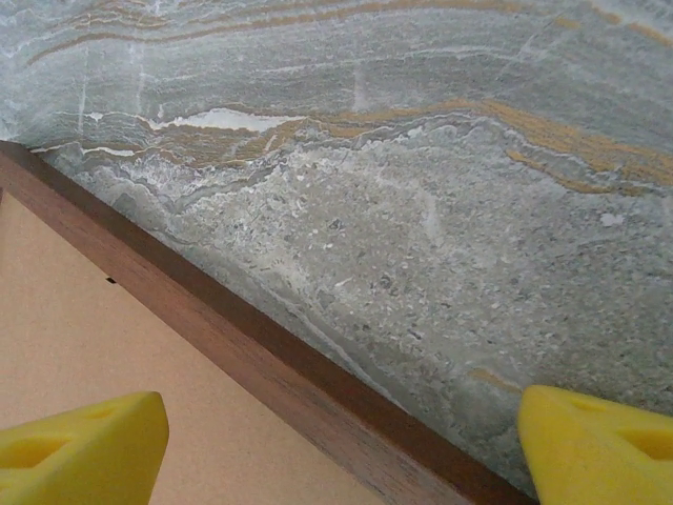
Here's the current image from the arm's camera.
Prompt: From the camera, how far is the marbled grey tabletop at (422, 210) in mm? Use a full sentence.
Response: The marbled grey tabletop at (422, 210) is at a depth of 106 mm.

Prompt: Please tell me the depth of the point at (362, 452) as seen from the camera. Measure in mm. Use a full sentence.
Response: From the viewpoint of this photo, the point at (362, 452) is 101 mm away.

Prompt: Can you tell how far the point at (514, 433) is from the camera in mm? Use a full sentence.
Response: Seen from the camera, the point at (514, 433) lies at a depth of 97 mm.

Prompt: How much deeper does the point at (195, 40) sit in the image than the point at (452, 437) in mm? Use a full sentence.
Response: Along the optical axis, the point at (195, 40) is offset behind the point at (452, 437) by 40 mm.

